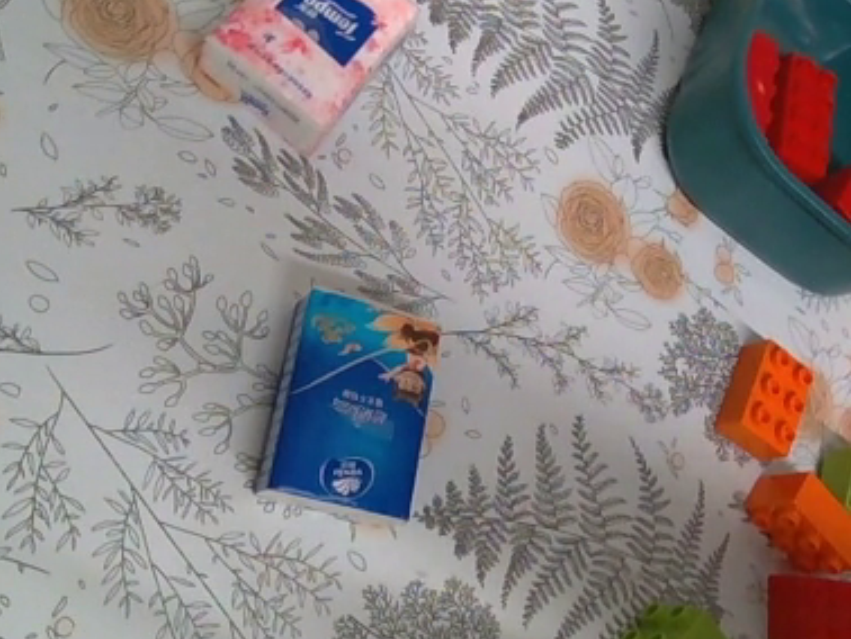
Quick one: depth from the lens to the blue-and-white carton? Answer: Its depth is about 306 mm.
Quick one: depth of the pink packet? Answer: Its depth is about 326 mm.
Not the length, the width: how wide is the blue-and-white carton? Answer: That'd be about 53 mm.
